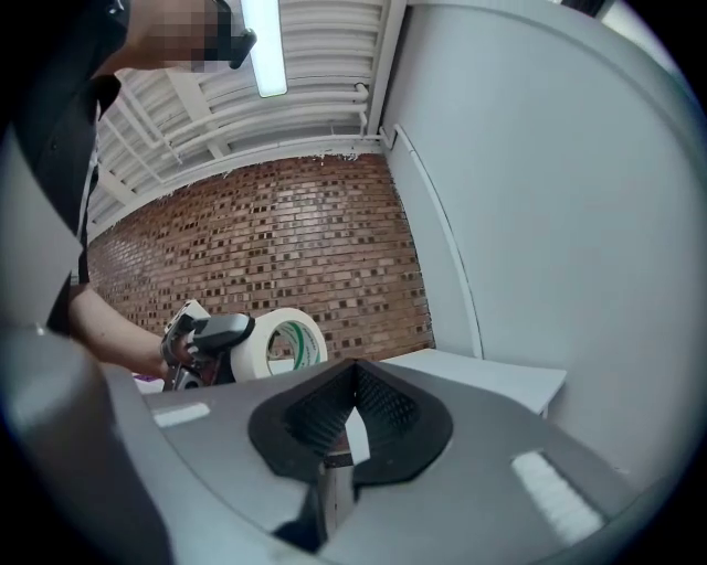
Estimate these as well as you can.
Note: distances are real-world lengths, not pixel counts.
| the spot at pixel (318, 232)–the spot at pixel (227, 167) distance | 1230 millimeters. |
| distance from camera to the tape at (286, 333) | 211 millimeters. |
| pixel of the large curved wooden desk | Not in the image. |
